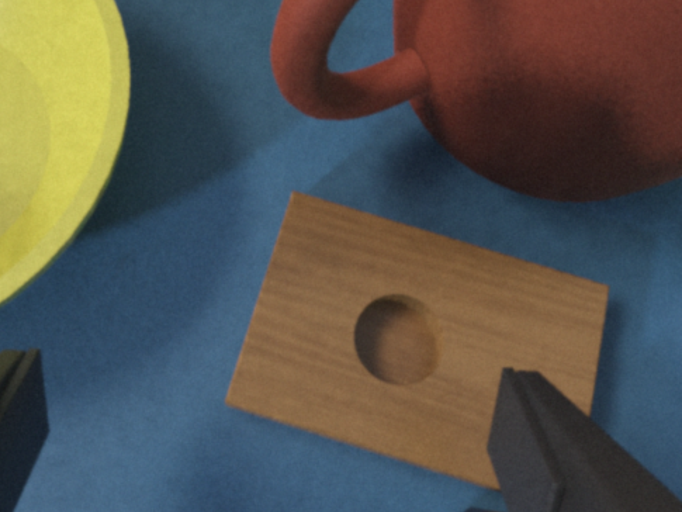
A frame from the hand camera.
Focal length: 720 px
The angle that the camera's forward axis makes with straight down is 17 degrees.
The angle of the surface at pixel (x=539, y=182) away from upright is 10 degrees.
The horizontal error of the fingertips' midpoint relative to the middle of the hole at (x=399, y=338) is 3.1 centimetres.
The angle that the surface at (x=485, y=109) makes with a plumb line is 6 degrees.
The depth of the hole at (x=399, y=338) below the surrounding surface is 0.9 centimetres.
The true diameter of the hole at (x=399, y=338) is 1.9 centimetres.
